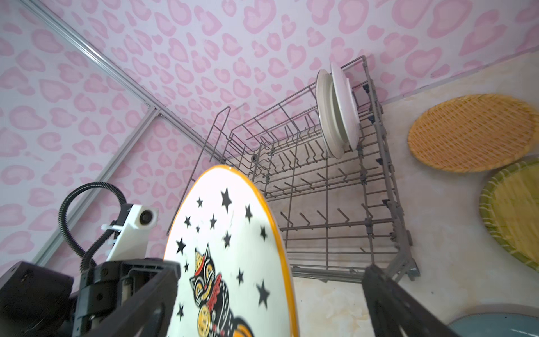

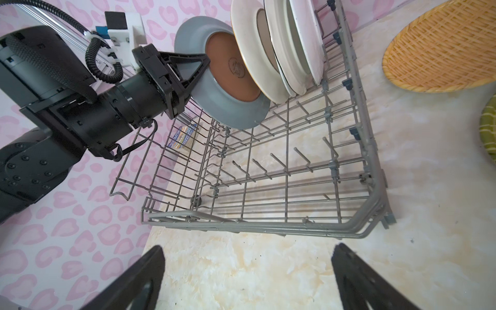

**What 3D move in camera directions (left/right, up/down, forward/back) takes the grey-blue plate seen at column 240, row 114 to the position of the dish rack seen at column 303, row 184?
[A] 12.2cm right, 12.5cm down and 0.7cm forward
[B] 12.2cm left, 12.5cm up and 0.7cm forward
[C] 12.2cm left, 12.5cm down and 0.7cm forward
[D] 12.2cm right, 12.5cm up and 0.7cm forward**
A

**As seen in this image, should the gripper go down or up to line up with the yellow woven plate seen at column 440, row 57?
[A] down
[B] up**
B

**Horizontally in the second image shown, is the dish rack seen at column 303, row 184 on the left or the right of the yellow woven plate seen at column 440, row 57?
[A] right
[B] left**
B

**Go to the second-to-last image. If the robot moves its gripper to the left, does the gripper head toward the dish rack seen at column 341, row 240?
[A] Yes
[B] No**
B

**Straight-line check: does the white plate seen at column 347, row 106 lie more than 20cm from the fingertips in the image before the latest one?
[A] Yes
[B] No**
A

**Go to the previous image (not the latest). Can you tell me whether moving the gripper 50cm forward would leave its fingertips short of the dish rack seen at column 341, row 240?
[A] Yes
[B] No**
B

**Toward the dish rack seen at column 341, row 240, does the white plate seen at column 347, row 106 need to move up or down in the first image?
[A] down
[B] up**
A

